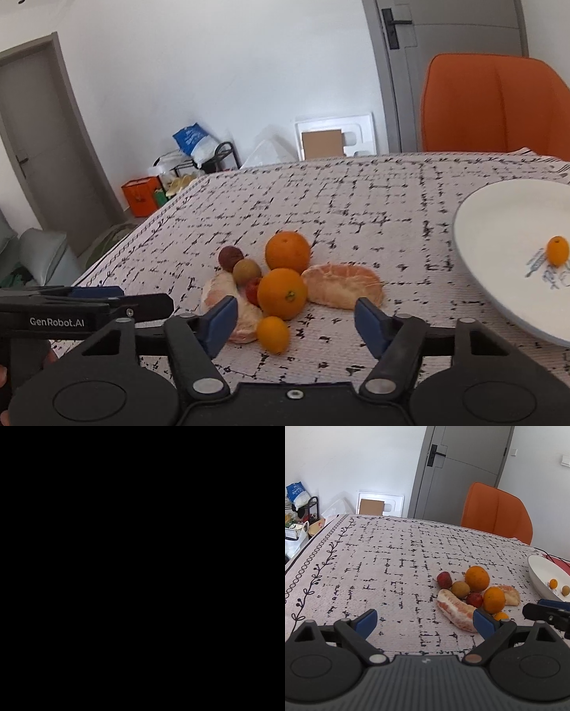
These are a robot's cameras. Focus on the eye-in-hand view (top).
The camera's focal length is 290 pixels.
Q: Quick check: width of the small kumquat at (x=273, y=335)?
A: 0.9 in.
